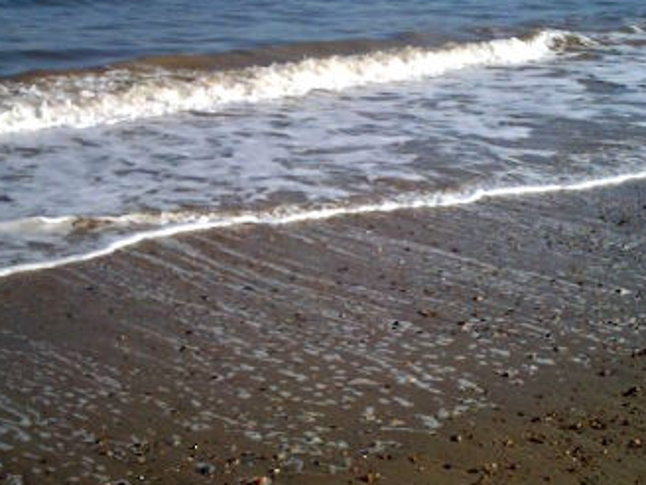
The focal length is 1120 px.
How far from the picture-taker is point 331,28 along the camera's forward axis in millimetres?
16104

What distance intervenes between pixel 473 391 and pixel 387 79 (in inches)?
341

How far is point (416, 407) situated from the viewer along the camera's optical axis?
5.01 m

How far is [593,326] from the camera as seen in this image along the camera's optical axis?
5.97 m

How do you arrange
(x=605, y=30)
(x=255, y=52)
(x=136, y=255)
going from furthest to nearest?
(x=605, y=30) > (x=255, y=52) > (x=136, y=255)

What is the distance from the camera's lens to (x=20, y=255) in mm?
6873

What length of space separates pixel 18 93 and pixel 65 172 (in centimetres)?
299

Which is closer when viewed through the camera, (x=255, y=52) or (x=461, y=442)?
(x=461, y=442)

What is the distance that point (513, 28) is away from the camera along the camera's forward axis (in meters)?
16.9

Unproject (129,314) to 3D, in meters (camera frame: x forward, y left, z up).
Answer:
(6.01, 1.04, -0.39)

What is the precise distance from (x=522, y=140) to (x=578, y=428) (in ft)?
18.1

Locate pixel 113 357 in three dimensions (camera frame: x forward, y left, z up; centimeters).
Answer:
(547, 102, -56)

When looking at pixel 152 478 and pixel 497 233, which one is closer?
pixel 152 478

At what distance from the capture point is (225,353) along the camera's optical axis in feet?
18.1

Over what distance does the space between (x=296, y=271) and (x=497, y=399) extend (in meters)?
1.91

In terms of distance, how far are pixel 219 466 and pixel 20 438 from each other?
2.83 ft

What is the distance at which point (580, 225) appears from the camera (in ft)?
25.1

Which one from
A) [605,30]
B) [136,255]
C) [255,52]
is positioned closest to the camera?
[136,255]

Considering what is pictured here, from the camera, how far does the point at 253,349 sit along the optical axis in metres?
5.57

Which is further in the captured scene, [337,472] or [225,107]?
[225,107]

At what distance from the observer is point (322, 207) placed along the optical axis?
7.90 meters

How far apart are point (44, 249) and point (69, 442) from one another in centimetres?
259

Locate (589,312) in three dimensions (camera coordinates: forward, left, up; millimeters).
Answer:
(6157, -1474, -386)
